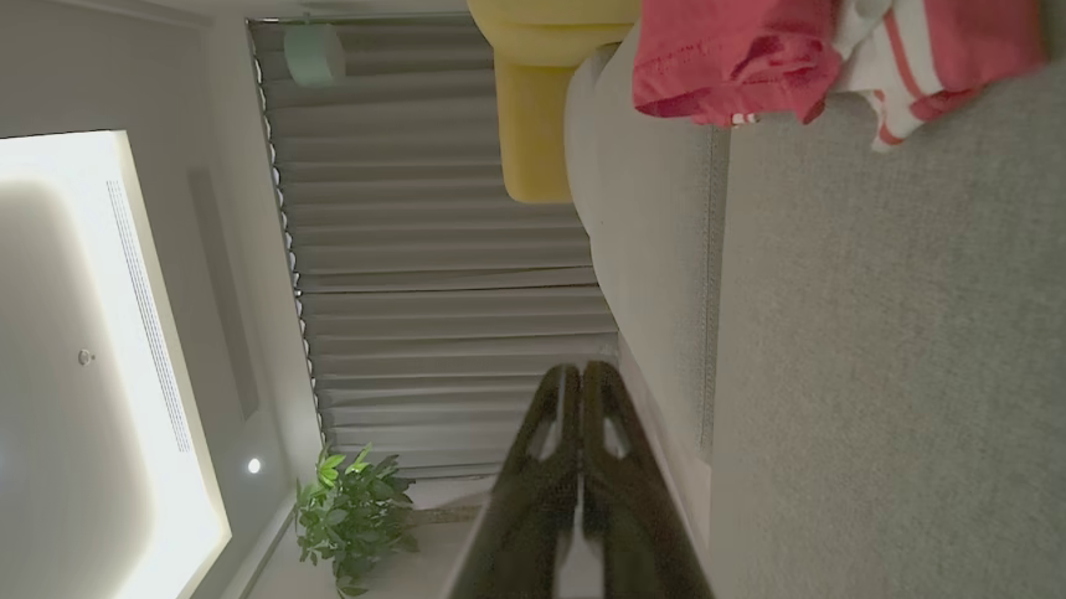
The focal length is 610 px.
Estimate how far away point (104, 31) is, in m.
2.52
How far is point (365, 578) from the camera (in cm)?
332.8
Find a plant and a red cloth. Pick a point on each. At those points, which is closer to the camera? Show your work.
Plant: at (351, 511), depth ≈ 327.9 cm
Red cloth: at (704, 40), depth ≈ 22.3 cm
Depths: 22.3 < 327.9
Answer: red cloth
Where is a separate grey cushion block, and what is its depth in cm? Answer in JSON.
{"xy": [649, 164], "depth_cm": 68.6}
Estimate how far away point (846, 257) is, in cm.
21.3
